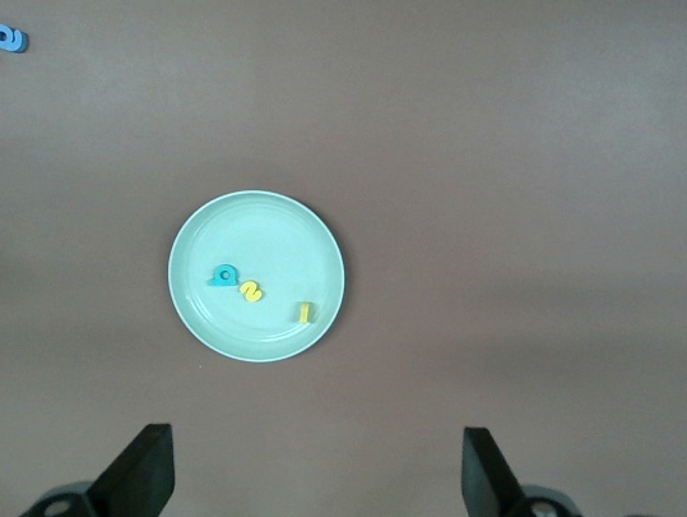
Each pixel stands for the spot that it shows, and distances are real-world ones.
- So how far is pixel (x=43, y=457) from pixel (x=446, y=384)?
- 525 millimetres
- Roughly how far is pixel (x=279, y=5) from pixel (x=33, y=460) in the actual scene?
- 636 millimetres
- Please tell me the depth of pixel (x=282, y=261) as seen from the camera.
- 574 millimetres
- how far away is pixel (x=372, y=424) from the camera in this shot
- 617 millimetres
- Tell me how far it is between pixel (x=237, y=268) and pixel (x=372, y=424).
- 256 millimetres
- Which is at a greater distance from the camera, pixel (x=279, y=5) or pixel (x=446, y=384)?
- Pixel (x=446, y=384)
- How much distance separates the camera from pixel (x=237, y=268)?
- 577 millimetres
